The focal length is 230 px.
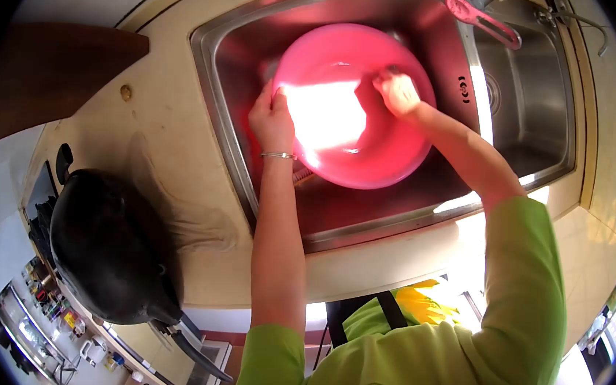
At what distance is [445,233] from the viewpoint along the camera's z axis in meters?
0.29

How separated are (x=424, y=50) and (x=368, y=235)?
354mm

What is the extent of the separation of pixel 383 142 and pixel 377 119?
5.1cm

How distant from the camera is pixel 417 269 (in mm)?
317

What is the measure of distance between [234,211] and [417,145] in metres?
0.35

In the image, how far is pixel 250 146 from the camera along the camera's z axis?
0.34 m

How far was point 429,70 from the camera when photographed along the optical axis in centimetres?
33.4

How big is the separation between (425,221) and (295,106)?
30.9 centimetres

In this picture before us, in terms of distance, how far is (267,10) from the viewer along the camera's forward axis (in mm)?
232

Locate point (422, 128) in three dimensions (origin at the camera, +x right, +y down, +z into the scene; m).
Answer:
(0.187, -0.105, 0.326)

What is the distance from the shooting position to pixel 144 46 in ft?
0.70

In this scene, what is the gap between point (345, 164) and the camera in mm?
379

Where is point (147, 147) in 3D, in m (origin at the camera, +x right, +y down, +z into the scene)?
(-0.244, -0.069, 0.275)

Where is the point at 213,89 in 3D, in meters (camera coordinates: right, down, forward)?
(-0.133, -0.146, 0.275)

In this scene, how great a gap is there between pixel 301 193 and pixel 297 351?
0.31 meters

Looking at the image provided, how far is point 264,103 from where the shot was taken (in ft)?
0.98

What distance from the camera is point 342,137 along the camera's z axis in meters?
0.43
